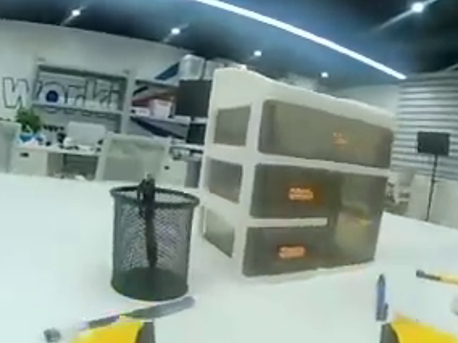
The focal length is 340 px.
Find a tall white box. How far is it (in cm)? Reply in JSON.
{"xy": [295, 157], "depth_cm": 37.8}
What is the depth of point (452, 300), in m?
0.351
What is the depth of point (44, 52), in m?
4.077
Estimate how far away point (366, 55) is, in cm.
494.4
